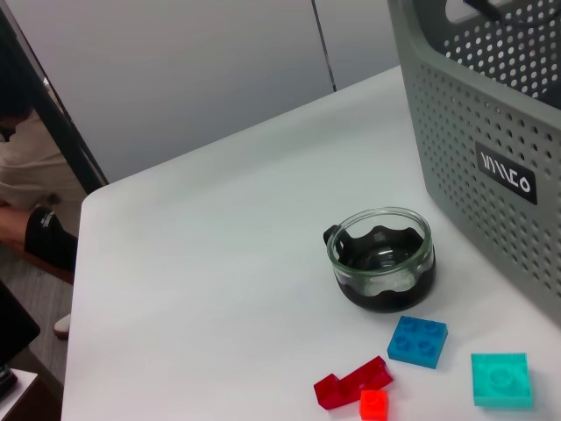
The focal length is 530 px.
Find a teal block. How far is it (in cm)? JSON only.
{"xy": [501, 374], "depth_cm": 31.6}
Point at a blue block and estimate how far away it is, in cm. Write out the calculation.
Location: (417, 341)
Endpoints: (394, 335), (442, 346)
Span in pixels = sqrt((442 - 394)^2 + (346 - 335)^2) = 49 px
Physical span: about 3.1 cm
Depth = focal length * physical span / span in pixels = 530 * 3.1 / 49 = 33.5 cm
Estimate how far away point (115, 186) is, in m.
0.700
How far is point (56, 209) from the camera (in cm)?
138.5
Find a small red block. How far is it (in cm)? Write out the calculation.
Location: (372, 399)
Endpoints: (359, 405), (387, 405)
Span in pixels = 387 - 359 = 28 px
Physical span: about 1.7 cm
Depth = focal length * physical span / span in pixels = 530 * 1.7 / 28 = 32.2 cm
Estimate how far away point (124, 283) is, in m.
0.522
